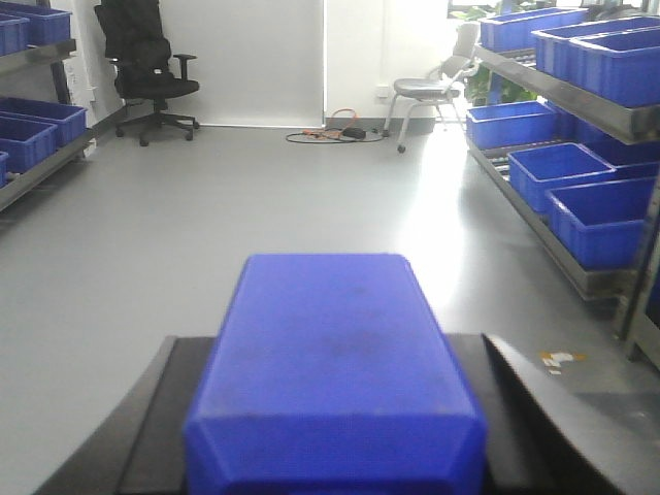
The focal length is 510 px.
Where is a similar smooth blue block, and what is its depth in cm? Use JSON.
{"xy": [333, 391], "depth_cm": 7.3}
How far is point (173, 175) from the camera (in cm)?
305.2
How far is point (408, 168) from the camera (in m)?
3.203
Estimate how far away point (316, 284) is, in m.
0.100
